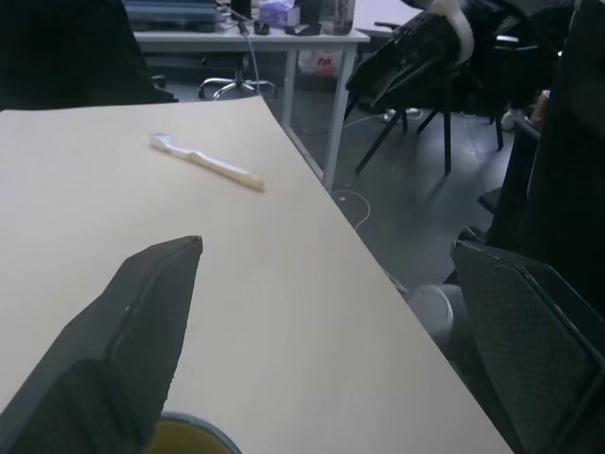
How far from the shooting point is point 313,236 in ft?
1.282

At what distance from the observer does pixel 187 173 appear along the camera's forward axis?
469 millimetres

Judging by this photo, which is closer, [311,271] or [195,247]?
[195,247]

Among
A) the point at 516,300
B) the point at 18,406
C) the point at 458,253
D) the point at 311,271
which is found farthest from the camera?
the point at 311,271

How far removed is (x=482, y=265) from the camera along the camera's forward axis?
88 millimetres

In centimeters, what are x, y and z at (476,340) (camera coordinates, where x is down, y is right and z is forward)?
(2.8, 4.3, 9.1)

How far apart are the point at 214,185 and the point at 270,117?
0.226m

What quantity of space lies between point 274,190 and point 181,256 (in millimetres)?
372

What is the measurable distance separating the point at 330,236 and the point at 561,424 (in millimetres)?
331

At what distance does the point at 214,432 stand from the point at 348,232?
0.283m

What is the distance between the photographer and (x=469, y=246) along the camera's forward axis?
0.096 meters

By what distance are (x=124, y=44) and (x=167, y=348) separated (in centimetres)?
90.1

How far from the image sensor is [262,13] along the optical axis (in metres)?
1.262

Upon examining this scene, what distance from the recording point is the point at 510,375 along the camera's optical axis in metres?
0.076

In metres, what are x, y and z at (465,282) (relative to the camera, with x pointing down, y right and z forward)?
(0.014, 0.043, 0.098)

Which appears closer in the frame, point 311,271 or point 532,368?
point 532,368

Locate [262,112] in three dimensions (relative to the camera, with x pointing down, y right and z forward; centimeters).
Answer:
(-20.1, -6.9, 64.3)

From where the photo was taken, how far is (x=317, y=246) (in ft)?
1.243

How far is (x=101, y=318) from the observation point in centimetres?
6.2

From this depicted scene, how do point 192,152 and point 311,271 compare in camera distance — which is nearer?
point 311,271

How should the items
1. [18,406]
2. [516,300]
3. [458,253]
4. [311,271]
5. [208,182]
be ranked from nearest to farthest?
[18,406], [516,300], [458,253], [311,271], [208,182]

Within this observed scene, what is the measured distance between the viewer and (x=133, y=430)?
64mm

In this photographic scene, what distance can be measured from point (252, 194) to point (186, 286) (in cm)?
36.2
